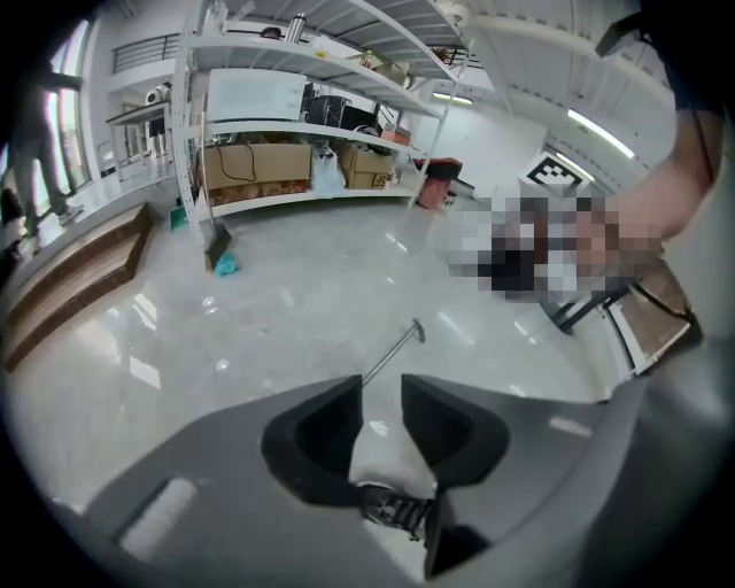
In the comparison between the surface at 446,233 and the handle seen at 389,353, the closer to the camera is the handle seen at 389,353.
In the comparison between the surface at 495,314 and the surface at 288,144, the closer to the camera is the surface at 288,144.
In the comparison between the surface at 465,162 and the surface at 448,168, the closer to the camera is the surface at 448,168.
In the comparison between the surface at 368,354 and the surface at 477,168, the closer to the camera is the surface at 368,354.
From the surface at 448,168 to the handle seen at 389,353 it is 1.97 m.
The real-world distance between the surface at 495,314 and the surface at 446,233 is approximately 0.95 m.
